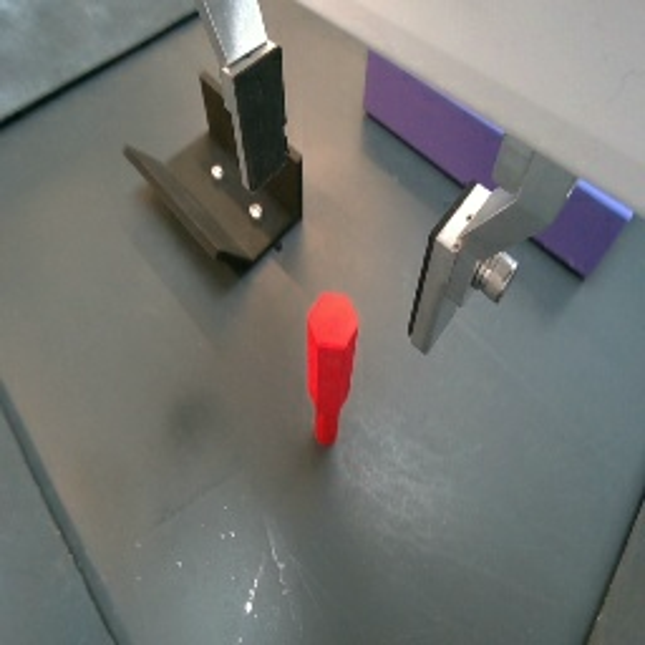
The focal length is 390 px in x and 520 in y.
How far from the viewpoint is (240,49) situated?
0.141 meters

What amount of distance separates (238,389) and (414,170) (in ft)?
0.718

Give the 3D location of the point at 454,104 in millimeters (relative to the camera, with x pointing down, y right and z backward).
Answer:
(-132, 112, -315)

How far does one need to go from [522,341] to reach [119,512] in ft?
0.929

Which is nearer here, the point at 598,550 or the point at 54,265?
the point at 598,550

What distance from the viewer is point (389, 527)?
0.232 meters

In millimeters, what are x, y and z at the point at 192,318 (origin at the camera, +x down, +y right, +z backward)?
(-2, -91, -290)

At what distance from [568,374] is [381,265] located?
14.4 cm

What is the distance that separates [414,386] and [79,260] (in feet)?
0.883

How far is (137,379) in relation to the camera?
26.9cm

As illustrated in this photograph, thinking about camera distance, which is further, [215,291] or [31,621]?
[215,291]

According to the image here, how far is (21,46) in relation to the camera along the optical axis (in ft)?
1.240

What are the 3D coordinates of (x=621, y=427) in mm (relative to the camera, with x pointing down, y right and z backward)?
(52, 203, -259)

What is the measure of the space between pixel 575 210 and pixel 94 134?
0.419 metres

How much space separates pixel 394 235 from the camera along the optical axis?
0.325m

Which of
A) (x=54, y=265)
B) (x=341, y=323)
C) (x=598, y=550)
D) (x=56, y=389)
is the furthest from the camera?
(x=54, y=265)

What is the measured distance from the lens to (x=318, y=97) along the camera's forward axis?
0.402m

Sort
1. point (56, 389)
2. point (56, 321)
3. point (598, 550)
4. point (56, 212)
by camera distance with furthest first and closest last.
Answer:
point (56, 212) > point (56, 321) > point (56, 389) > point (598, 550)

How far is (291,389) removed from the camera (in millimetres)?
268

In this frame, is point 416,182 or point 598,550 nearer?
point 598,550

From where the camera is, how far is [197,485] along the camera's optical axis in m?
0.241

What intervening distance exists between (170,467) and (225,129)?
0.219 metres

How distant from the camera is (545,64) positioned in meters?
0.059
